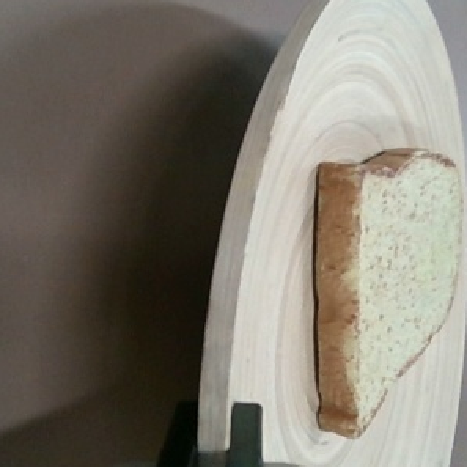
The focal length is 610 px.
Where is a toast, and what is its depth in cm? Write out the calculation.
Location: (400, 274)
Edges: (384, 401), (391, 149)
Apparent size = sqrt((391 - 384)^2 + (401 - 149)^2) = 252 px
True size ≈ 11.5 cm
Distance from the camera = focal length * true size / apparent size = 610 * 11.5 / 252 = 27.8 cm
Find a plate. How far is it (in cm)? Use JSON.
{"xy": [360, 84], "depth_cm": 25.9}
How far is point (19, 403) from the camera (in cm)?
17.8
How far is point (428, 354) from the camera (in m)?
0.347
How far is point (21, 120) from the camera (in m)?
0.183
